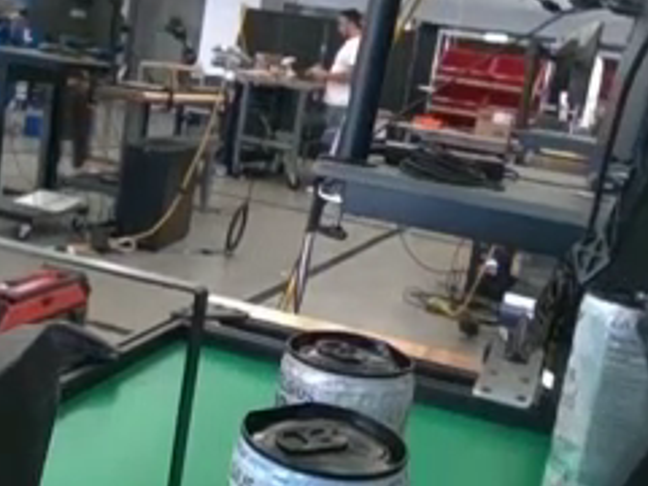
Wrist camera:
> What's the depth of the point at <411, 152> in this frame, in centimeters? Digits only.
133.7
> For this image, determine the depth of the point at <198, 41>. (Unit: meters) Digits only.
5.270
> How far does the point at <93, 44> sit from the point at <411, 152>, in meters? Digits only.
3.847
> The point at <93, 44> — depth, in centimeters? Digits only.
478.1
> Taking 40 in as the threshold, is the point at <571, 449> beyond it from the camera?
Nope.
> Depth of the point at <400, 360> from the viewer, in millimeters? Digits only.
374
